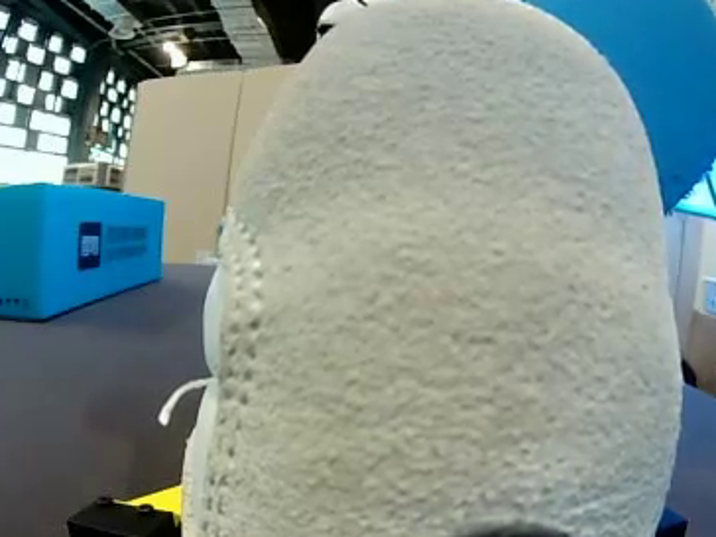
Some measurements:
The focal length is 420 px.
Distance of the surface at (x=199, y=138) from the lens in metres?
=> 2.39 metres
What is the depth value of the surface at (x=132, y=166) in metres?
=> 2.41 metres
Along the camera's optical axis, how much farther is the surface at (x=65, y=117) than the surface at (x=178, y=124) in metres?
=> 2.75 metres
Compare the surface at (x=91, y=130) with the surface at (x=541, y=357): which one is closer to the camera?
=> the surface at (x=541, y=357)
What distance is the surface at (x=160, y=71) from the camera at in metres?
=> 6.06 metres
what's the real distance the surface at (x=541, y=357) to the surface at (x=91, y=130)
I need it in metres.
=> 7.45 metres
